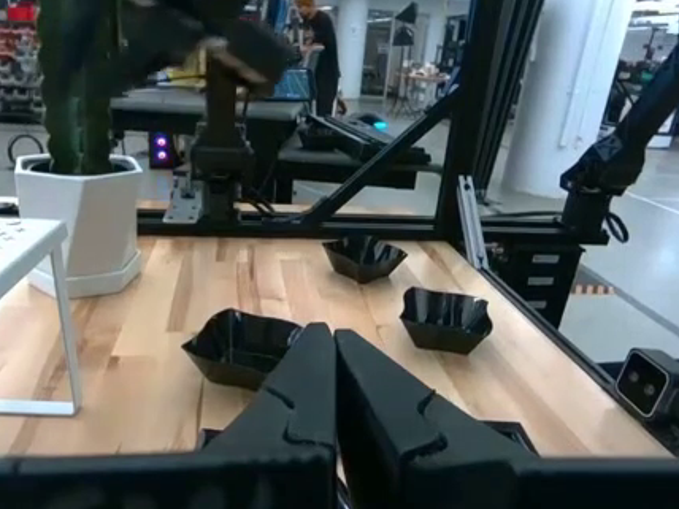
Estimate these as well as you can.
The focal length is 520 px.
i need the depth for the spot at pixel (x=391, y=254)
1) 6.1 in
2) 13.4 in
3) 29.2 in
3
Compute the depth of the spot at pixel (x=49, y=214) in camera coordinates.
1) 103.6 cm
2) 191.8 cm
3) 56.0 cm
3
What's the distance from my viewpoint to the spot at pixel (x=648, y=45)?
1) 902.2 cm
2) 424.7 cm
2
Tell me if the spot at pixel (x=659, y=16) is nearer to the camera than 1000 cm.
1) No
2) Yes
2
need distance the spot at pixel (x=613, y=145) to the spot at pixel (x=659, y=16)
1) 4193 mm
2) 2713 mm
1
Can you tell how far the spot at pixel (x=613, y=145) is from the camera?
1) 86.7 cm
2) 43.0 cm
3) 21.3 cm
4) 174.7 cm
1
